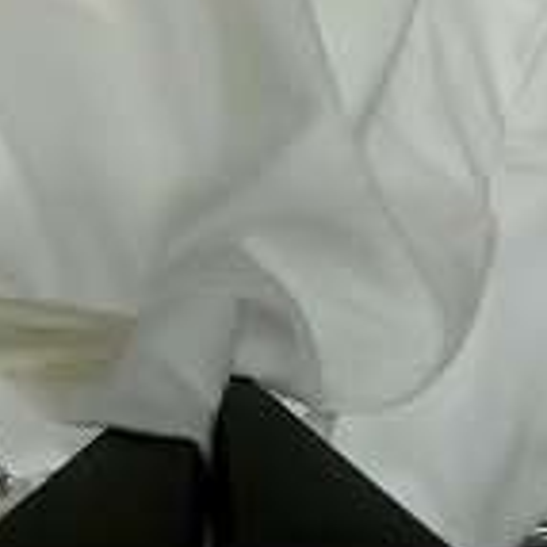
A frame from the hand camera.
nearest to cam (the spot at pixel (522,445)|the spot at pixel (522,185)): the spot at pixel (522,185)
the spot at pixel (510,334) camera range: 38.8 centimeters
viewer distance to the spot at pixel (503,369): 39.6 centimeters
